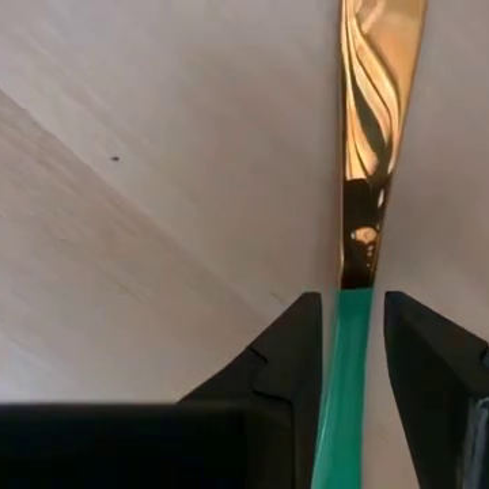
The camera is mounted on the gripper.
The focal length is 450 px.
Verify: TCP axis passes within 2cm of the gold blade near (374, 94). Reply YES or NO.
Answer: NO
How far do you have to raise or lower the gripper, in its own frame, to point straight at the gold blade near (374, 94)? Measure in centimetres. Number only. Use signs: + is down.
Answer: -5.2
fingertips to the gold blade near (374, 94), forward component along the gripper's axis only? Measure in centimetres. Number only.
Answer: 1.7
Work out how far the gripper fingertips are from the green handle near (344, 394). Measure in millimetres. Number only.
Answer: 31
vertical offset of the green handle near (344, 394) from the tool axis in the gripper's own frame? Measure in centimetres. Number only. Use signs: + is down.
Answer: 3.0
